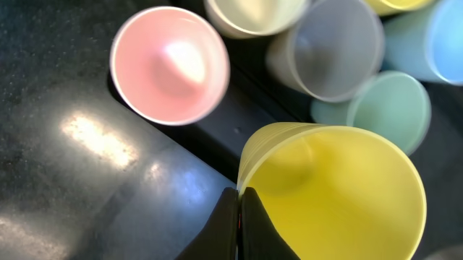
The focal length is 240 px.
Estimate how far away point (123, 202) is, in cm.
25.1
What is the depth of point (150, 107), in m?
0.166
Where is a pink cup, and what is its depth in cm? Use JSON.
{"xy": [169, 64], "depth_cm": 22.4}
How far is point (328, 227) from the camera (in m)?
0.137
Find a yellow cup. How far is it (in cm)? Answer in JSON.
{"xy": [331, 176], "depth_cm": 15.3}
